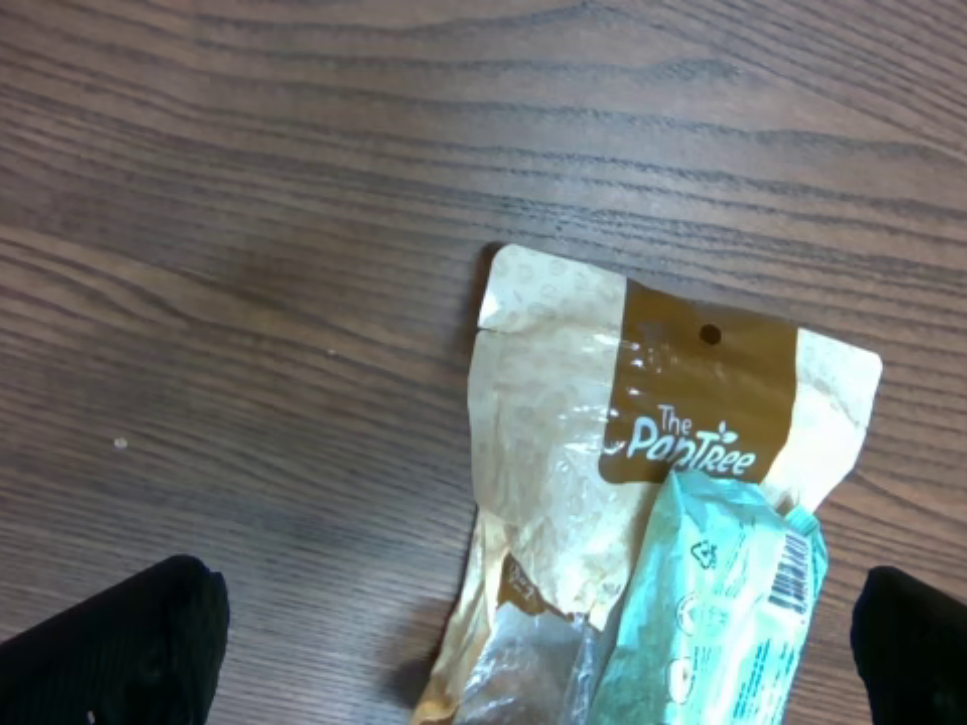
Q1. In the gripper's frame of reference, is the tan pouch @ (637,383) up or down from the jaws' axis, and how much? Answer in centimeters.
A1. It's 2.1 cm down.

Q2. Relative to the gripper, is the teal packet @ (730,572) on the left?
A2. No

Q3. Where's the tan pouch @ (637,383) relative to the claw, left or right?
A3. I'm going with right.

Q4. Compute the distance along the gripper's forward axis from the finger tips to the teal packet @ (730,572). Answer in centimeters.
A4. 8.1 cm more.

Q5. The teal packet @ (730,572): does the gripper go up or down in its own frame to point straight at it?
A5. Shift down.

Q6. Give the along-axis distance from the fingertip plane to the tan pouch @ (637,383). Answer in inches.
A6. Approximately 4.2 in.

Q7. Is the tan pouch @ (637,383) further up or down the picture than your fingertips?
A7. The tan pouch @ (637,383) is further up in the picture.

